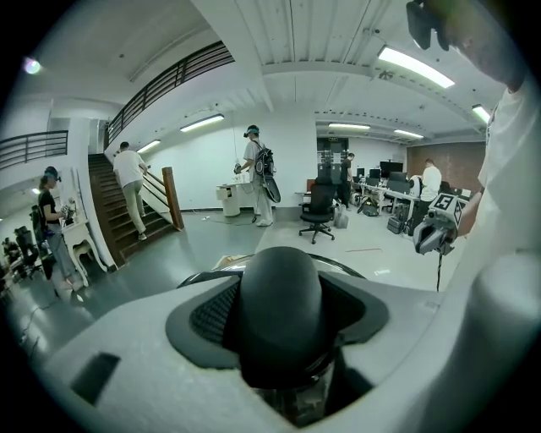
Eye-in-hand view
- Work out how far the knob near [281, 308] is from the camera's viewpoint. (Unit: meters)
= 0.08
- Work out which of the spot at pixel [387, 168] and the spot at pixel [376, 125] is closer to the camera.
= spot at pixel [376, 125]
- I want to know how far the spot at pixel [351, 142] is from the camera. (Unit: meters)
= 4.23
